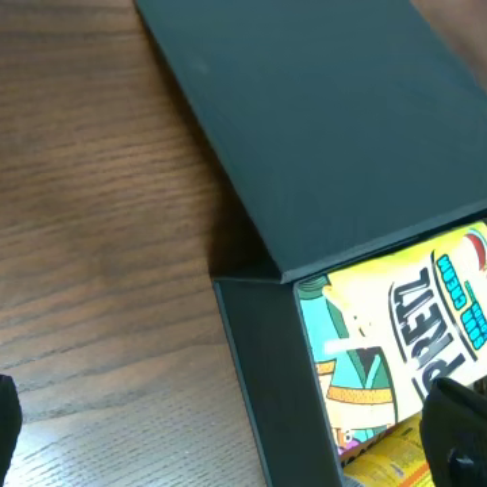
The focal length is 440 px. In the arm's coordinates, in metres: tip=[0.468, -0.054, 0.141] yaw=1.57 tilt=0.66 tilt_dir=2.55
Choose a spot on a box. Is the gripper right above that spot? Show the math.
Box: at (374, 154)
Spot straight below the gripper: (102, 326)
Error right in the image ~ 0.124 m
Error up in the image ~ 0.091 m
Image right, in the arm's axes = (cos(yaw), sin(yaw)) = (cos(1.57), sin(1.57)) = (0.001, 1.000)
Image up, in the arm's axes = (-sin(yaw), cos(yaw)) = (-1.000, 0.001)
Move = error right * image right + error up * image up = 0.124 * (0.001, 1.000) + 0.091 * (-1.000, 0.001) = (-0.091, 0.124) m
Target = tip + move = (0.468, -0.054) + (-0.091, 0.124) = (0.377, 0.070) m
Length of the move = sqrt((-0.091)**2 + 0.124**2) = 0.154 m
Lined up (within 0.02 m)? 0.154 >= 0.02, so no
